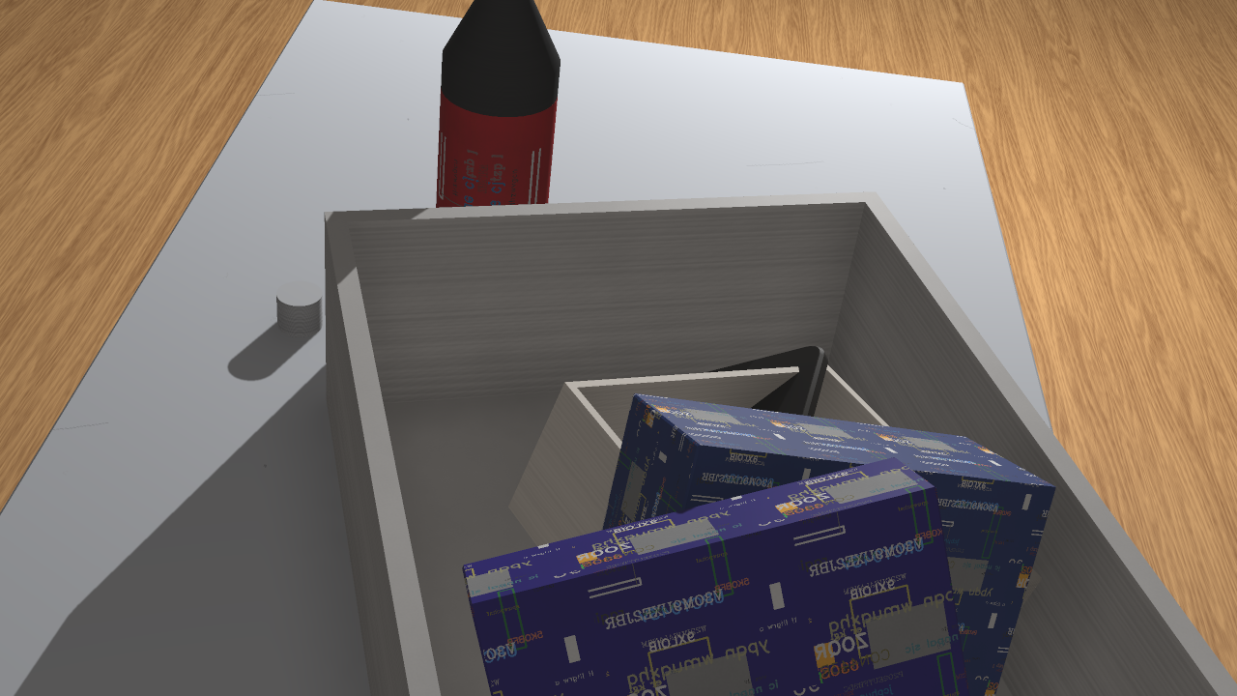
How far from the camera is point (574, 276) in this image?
806 millimetres

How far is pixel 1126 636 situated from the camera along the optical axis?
1.993ft

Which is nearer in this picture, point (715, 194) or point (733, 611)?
point (733, 611)

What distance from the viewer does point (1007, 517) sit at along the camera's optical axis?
2.002ft

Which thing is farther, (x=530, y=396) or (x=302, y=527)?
(x=530, y=396)

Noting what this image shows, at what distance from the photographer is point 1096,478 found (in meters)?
1.874

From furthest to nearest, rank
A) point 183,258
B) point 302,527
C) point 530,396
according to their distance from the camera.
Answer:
point 183,258
point 530,396
point 302,527

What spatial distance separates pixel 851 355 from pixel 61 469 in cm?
42.6

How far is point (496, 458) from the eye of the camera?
79.8cm

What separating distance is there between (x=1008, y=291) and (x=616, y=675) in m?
0.574

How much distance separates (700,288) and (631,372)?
0.064 m

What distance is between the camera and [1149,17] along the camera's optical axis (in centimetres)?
314.1

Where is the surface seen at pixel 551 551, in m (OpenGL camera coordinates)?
(-0.023, -0.070, -0.522)

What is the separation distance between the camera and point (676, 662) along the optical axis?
1.653 feet

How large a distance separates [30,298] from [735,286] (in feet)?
4.530

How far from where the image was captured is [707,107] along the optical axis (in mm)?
1164

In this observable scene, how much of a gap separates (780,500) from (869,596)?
4.5 centimetres

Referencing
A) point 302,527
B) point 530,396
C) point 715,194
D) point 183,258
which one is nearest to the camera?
point 302,527

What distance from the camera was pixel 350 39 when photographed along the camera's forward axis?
3.925ft

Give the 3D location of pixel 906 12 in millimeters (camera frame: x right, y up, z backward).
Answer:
(576, 673, -3029)

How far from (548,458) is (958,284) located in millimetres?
435

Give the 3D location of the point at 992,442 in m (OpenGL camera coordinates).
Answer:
(0.174, -0.044, -0.703)

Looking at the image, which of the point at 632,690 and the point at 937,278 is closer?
the point at 632,690
